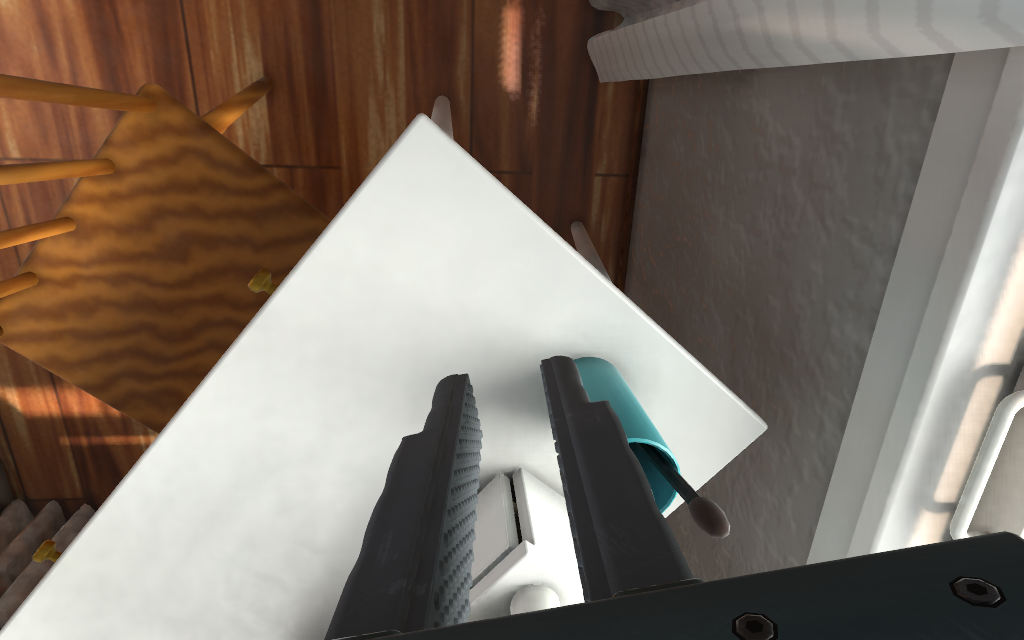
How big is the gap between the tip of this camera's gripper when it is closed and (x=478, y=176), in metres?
0.254

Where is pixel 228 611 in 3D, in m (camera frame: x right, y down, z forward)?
(-0.263, 0.270, 0.552)

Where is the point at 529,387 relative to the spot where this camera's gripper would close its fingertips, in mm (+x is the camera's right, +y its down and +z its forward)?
(15, 29, 287)

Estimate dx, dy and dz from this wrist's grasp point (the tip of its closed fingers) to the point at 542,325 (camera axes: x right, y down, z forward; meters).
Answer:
(0.025, -0.023, 0.267)

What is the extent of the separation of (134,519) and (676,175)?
0.872 metres

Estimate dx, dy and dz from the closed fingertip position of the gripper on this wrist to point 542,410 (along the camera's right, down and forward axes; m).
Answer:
(0.026, 0.049, 0.296)

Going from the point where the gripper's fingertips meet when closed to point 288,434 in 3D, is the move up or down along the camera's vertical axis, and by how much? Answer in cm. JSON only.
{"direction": "down", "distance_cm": 6.7}

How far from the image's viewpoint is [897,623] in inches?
2.45

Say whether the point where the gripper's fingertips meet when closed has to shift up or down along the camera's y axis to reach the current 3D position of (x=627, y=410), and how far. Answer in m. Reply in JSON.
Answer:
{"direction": "down", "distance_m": 0.035}

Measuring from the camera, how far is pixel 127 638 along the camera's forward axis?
0.553 meters

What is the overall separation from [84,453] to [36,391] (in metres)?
0.169

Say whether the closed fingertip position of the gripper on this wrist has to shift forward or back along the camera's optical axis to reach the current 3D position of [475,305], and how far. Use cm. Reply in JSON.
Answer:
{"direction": "forward", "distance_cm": 25.5}

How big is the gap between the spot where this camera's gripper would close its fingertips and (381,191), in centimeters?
26.2

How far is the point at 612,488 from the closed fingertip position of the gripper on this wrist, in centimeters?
9.3

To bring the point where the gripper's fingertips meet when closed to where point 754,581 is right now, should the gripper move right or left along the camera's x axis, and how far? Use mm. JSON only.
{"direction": "right", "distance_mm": 30}

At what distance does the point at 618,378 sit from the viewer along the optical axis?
461mm

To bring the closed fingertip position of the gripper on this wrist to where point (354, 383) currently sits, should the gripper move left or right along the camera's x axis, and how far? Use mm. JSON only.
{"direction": "left", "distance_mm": 126}

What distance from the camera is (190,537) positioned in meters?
0.517

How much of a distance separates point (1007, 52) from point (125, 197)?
844mm

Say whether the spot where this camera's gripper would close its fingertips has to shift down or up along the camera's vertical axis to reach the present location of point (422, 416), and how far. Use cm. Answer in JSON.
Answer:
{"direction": "down", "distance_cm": 5.3}
